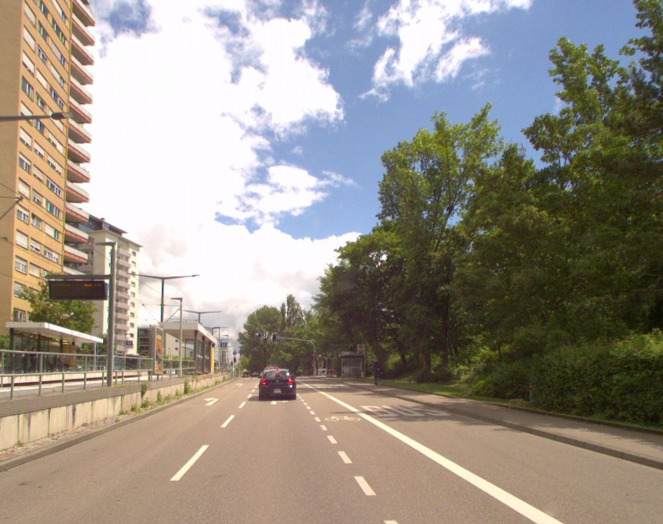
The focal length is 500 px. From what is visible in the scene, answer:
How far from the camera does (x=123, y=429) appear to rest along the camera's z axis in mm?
11556

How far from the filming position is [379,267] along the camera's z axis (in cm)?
4669

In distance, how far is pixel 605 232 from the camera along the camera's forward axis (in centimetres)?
1622

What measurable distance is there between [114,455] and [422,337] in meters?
27.3

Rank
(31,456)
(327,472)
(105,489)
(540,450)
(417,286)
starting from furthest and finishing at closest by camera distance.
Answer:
(417,286), (540,450), (31,456), (327,472), (105,489)

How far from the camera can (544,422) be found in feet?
38.6

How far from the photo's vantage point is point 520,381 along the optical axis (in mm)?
22446

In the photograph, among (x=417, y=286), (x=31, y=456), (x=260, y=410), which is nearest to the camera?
(x=31, y=456)

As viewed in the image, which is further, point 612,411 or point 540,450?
point 612,411

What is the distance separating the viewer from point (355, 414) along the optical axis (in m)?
15.1

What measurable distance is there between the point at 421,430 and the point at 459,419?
2.77m

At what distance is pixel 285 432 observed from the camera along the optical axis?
1092 cm

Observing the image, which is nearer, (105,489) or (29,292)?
(105,489)

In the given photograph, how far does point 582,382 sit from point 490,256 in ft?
19.0

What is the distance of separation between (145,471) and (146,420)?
7.41 metres

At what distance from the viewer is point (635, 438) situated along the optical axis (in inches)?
363

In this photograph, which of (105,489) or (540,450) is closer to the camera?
(105,489)

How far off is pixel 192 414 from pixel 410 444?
29.3 feet

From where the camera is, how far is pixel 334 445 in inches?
359

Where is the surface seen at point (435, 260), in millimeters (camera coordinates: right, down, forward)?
(6722, 34, 34288)

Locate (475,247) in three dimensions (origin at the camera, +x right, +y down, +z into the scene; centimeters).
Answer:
(479, -39, 1782)

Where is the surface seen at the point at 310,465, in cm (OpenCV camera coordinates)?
(-32, 303, 719)

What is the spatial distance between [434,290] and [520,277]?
19.0m
